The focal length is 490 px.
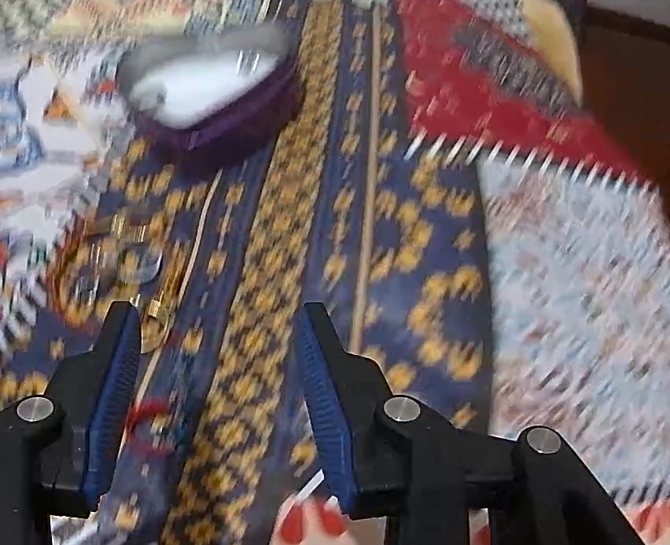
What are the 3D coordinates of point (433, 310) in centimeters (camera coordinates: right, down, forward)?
(3.7, 1.5, 18.0)

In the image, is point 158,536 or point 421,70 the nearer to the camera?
point 158,536

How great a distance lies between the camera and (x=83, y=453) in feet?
0.22

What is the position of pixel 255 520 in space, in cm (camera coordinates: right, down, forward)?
(-2.0, 7.9, 13.9)

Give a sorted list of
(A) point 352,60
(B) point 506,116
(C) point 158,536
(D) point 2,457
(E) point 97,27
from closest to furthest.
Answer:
(D) point 2,457
(C) point 158,536
(B) point 506,116
(A) point 352,60
(E) point 97,27

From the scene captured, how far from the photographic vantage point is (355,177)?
219 millimetres

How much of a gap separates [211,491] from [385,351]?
0.08m

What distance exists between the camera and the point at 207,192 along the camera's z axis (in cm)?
21.7

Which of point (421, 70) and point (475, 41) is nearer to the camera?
point (421, 70)

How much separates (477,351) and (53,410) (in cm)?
14.2

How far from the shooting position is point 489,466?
76 millimetres

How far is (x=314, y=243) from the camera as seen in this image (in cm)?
19.8

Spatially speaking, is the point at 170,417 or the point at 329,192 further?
the point at 329,192

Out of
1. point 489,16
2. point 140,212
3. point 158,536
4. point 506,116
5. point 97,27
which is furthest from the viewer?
point 489,16

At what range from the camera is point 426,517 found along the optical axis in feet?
0.21

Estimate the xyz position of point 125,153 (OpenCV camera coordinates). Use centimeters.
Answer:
(-11.1, -6.3, 23.6)

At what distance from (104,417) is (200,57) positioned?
0.782 feet

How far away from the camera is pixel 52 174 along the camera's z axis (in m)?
0.22

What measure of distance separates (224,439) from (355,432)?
89 millimetres

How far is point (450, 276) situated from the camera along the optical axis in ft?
0.62

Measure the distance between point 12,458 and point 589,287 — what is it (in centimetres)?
21.0

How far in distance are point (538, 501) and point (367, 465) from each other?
0.096ft

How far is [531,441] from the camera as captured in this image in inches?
3.11
